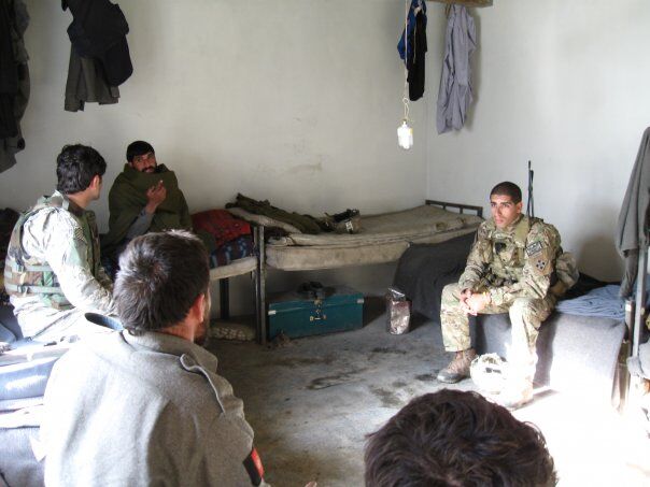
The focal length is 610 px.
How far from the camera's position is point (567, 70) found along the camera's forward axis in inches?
175

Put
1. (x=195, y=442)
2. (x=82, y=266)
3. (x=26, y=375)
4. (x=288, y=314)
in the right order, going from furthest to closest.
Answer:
(x=288, y=314), (x=82, y=266), (x=26, y=375), (x=195, y=442)

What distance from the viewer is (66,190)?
2961 mm

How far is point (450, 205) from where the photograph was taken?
5695 millimetres

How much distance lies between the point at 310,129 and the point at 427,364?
91.7 inches

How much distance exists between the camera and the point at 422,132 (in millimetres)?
5914

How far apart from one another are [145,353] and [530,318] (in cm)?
259

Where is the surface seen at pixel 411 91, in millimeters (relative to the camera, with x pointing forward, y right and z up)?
(5477, 776, 1360)

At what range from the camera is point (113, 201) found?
4.00m

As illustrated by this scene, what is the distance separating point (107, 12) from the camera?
3.73 metres

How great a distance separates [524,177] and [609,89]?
982 millimetres

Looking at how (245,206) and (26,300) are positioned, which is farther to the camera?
(245,206)

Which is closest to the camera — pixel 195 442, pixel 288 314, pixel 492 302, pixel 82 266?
pixel 195 442

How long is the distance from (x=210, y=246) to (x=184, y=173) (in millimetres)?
912

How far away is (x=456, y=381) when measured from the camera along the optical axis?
12.5ft

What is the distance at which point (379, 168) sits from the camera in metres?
5.74

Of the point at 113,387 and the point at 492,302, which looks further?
the point at 492,302

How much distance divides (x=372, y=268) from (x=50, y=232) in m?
3.47

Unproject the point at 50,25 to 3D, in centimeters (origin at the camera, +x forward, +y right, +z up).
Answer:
(409, -184, 146)

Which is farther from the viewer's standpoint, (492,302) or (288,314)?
(288,314)

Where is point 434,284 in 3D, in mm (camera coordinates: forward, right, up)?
(4328, 773, -290)

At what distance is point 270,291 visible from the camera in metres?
5.14

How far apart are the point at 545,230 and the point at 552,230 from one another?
0.21ft
